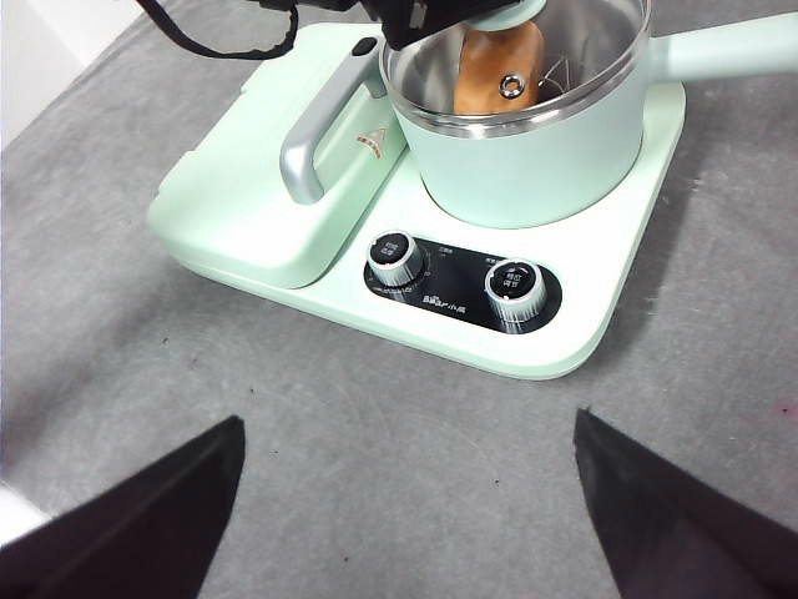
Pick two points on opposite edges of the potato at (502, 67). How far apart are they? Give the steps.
True size ≈ 4.8 cm
Edge pixels: (459, 64), (539, 70)
Size in pixels = √((539 - 459)² + (70 - 64)²) = 80 px
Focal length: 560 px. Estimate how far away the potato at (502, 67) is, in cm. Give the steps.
Depth = focal length · true size / size in pixels = 560 · 4.8 / 80 = 33.6 cm
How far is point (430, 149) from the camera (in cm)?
34.1
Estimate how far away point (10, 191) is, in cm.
70.8
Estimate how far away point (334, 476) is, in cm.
36.9
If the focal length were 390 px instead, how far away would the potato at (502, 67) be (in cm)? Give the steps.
Depth = focal length · true size / size in pixels = 390 · 4.8 / 80 = 23.4 cm
